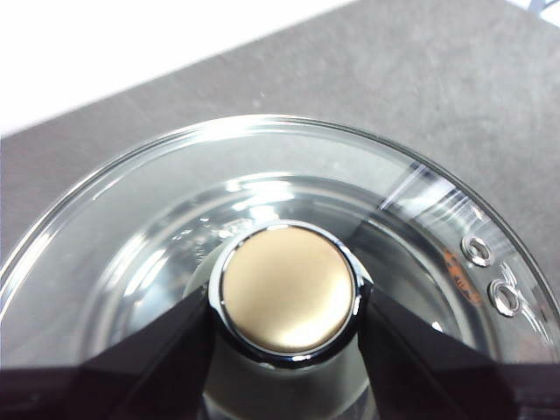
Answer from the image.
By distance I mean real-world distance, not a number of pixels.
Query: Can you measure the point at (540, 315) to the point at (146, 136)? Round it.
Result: 47 cm
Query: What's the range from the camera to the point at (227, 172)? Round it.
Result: 20 cm
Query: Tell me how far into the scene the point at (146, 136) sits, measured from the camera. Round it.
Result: 51 cm
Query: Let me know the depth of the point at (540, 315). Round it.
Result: 16 cm
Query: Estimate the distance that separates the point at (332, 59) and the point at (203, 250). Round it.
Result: 52 cm
